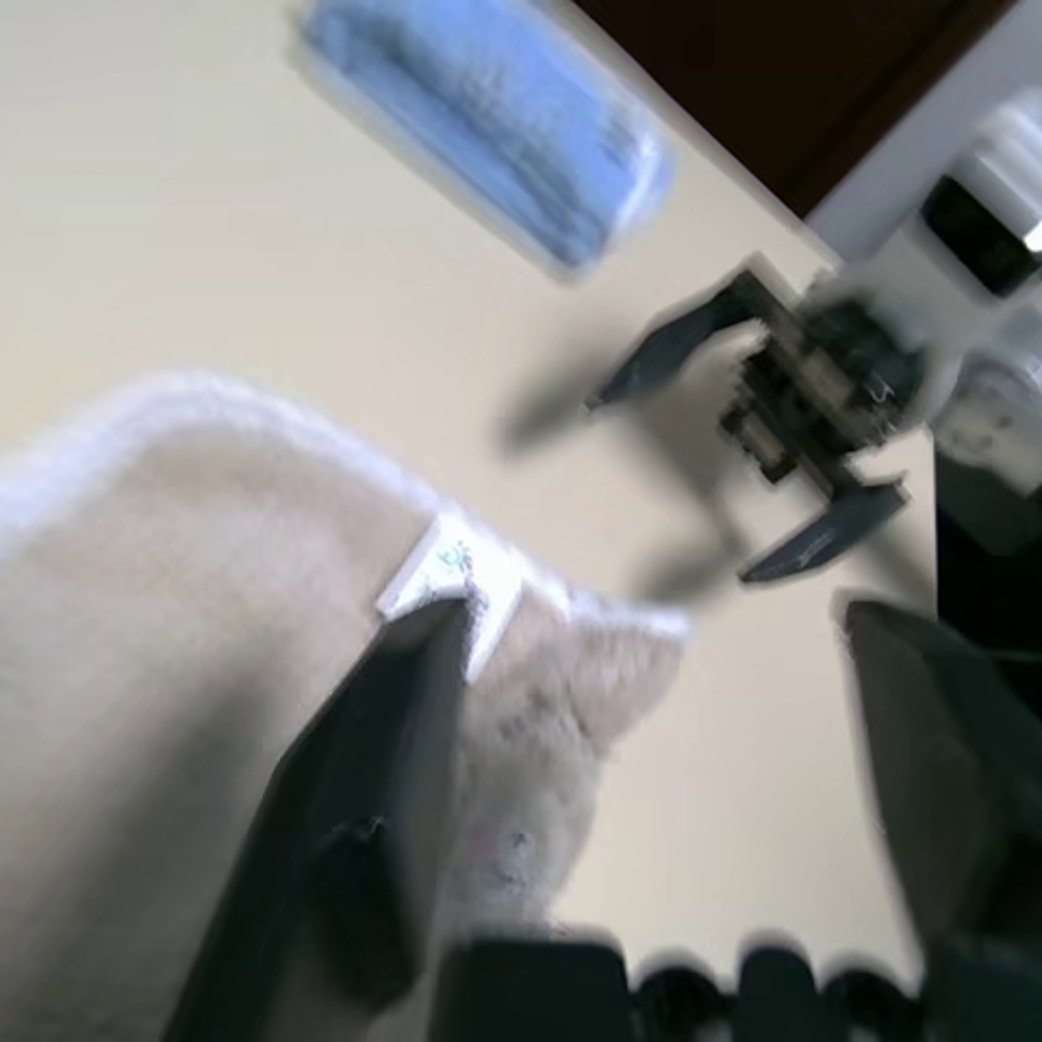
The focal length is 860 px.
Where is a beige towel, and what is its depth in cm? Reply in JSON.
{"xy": [120, 617], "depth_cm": 19.9}
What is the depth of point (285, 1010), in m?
0.066
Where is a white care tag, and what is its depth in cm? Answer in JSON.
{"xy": [461, 563], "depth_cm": 27.3}
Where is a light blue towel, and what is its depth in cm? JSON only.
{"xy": [476, 77], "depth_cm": 37.6}
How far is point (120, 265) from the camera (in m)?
0.258
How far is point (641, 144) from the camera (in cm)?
41.4
